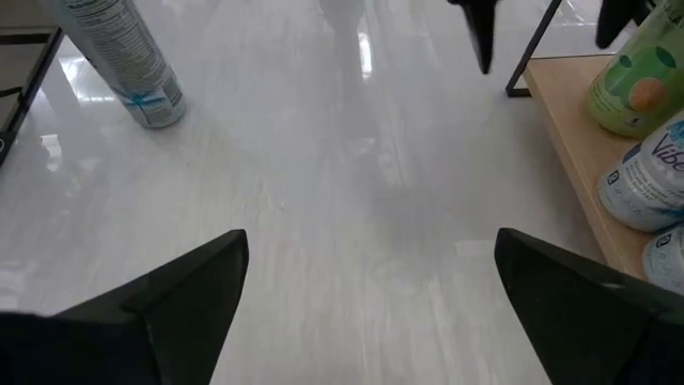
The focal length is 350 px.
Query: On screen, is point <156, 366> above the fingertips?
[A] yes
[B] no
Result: B
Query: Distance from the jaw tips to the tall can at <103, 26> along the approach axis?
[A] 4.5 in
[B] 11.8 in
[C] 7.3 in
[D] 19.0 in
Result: C
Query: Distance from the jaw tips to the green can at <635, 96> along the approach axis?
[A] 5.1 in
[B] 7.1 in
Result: B
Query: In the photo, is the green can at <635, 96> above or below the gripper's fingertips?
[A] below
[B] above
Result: B
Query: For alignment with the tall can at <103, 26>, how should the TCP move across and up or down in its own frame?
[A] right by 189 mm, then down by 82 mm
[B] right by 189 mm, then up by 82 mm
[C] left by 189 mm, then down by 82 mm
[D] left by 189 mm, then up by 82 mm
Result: D
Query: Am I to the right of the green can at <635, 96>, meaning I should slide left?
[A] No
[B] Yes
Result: A
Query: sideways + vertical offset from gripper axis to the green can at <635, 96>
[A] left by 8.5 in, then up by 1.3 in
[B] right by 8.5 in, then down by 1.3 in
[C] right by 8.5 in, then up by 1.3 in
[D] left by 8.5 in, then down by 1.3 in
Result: C
